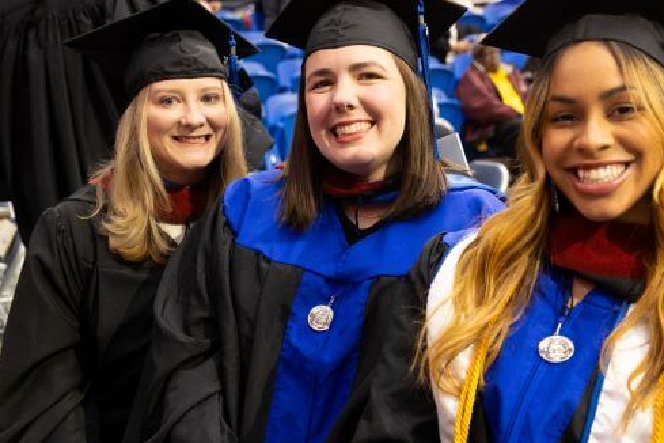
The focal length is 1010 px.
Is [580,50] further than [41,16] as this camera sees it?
No

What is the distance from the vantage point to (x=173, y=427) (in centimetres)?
218

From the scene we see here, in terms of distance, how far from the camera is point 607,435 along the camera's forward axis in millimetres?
1623

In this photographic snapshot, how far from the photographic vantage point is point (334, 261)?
2.27 meters

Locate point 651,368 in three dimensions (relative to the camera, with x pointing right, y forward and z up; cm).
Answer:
(51, 161, -24)

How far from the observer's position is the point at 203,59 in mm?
2733

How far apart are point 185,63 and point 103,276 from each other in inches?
23.8

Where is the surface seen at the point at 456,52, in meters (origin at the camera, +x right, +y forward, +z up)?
(1.33, 10.88, 1.80)

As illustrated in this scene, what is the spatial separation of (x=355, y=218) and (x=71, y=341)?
30.8 inches

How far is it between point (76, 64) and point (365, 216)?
6.25 ft

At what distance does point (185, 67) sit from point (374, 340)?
1.00 m

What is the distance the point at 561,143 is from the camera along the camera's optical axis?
5.85 feet

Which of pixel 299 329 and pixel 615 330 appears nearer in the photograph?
pixel 615 330

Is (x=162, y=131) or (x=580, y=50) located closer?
(x=580, y=50)

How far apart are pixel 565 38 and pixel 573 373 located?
0.59m

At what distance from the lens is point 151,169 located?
8.69ft

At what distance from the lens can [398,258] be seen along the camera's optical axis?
7.30 feet

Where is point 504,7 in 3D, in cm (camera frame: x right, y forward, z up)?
(223, 1321, 276)

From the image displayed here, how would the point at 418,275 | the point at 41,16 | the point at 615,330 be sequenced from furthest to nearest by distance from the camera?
the point at 41,16, the point at 418,275, the point at 615,330

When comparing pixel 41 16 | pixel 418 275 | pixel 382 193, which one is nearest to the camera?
pixel 418 275

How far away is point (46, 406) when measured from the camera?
2.45m

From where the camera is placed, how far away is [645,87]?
1.72 metres

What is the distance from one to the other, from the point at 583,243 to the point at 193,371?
94cm
